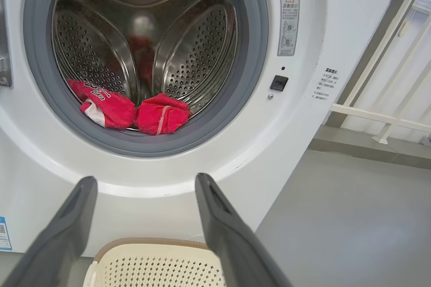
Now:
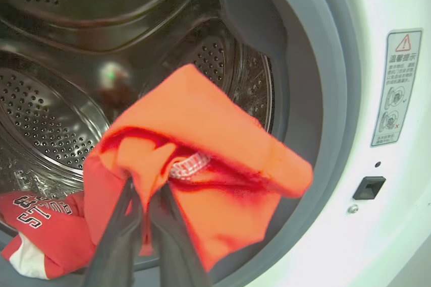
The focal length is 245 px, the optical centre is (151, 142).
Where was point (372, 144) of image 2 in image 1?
[278, 54]
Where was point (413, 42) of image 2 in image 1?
out of view
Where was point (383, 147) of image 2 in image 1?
[285, 57]
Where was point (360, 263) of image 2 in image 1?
[275, 133]
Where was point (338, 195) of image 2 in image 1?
[260, 86]
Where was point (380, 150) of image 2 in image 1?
[283, 59]
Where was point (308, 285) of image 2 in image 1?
[245, 148]
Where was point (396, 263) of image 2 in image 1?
[299, 141]
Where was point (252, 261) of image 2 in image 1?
[213, 120]
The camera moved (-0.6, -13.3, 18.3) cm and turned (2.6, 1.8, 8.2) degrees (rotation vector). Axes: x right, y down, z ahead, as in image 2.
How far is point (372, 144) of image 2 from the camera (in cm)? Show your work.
Match in image 1: (278, 54)
Lens distortion: too large to triangulate
Depth by eye ≈ 16.6 cm
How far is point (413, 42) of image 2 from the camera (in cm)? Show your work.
Match in image 1: out of view, so can't triangulate
Depth by eye ≈ 13.0 cm
